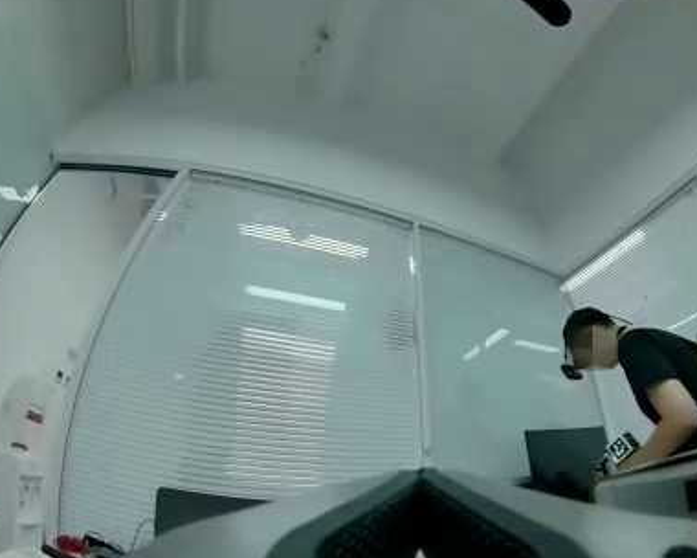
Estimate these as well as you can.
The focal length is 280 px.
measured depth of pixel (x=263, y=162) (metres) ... 1.57
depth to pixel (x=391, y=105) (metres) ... 2.27
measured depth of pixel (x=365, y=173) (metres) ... 1.73
